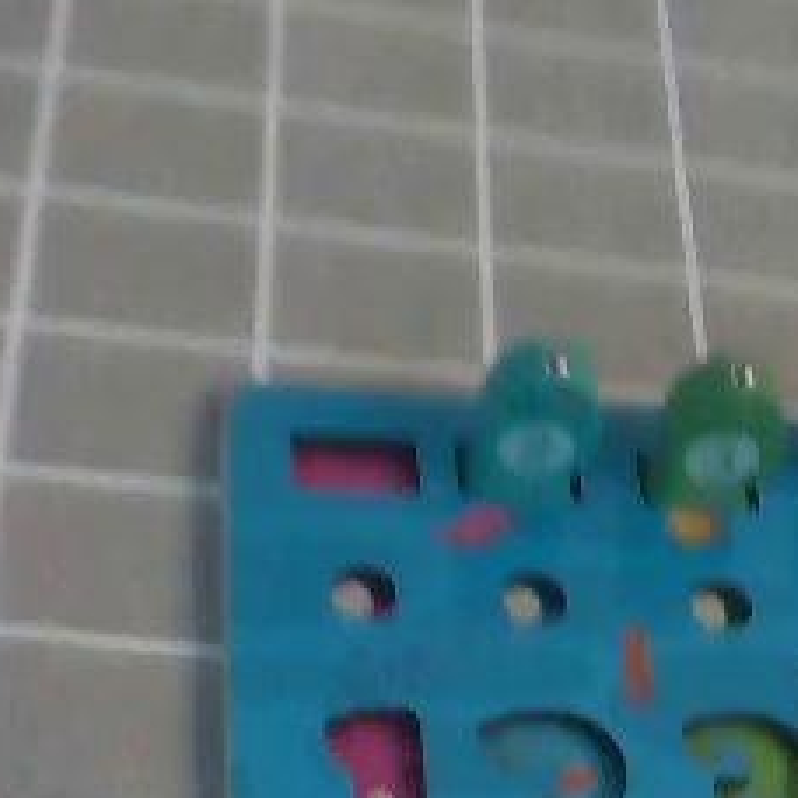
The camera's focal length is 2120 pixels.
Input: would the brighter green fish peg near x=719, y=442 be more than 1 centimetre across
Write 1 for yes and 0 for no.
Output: 1
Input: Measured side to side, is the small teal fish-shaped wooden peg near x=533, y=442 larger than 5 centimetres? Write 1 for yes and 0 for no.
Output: 0
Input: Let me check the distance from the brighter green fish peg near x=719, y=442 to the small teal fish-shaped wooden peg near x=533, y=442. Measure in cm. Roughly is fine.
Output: 4 centimetres
